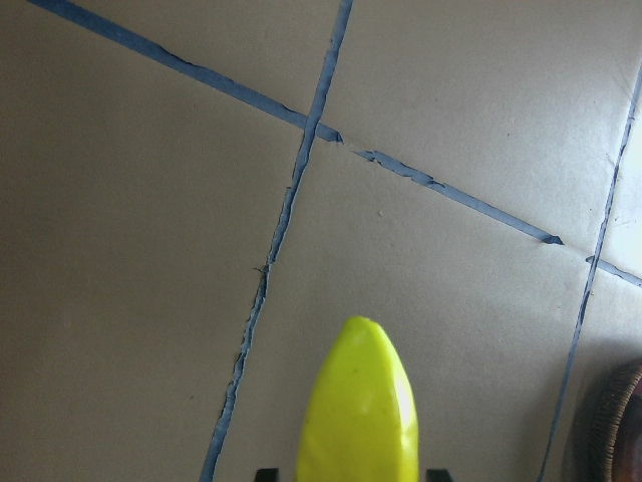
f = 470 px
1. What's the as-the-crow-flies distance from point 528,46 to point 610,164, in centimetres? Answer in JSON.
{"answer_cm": 18.8}
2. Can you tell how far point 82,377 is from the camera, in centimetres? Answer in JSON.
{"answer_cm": 27.8}
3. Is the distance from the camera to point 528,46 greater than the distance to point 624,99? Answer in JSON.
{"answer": false}
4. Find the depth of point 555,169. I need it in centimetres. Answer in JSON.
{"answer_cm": 48.7}
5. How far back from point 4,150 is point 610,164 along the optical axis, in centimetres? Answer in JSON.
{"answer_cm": 28.8}
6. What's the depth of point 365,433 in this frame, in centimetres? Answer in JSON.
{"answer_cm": 13.5}
